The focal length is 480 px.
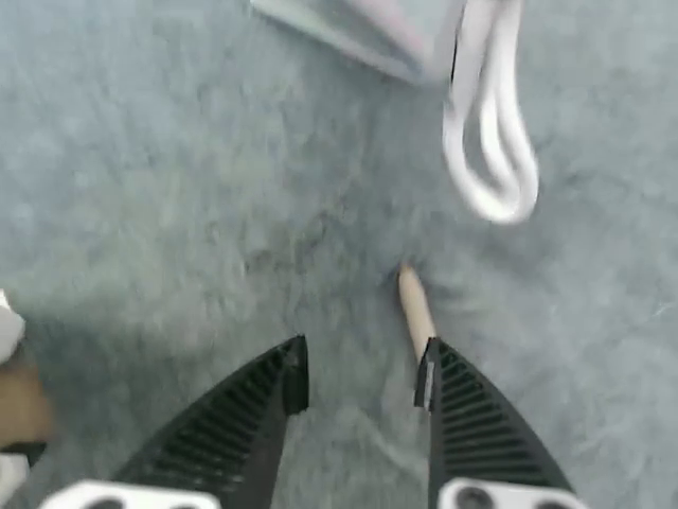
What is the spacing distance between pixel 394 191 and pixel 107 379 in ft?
0.49

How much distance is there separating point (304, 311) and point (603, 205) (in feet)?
0.53

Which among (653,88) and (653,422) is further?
(653,88)

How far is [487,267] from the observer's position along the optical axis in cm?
22.6

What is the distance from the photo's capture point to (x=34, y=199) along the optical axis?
0.21 m

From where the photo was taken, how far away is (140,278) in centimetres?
20.7

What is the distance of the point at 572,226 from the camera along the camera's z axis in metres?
0.24

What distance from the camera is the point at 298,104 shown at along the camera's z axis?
244 mm

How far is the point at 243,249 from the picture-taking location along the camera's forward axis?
0.22 m

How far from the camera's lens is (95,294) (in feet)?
0.67

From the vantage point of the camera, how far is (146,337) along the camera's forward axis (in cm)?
20.0

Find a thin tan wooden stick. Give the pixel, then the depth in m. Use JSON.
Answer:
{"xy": [413, 302], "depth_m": 0.212}

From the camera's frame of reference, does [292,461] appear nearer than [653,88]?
Yes

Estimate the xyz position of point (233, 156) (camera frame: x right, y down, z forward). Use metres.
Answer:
(-0.055, -0.048, 0.230)

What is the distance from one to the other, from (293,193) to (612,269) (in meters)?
0.16

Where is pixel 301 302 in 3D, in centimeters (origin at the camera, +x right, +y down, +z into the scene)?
(-2.1, 2.1, 21.1)

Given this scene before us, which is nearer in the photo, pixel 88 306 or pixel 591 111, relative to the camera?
pixel 88 306

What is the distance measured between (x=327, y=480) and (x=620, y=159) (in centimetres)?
22.0
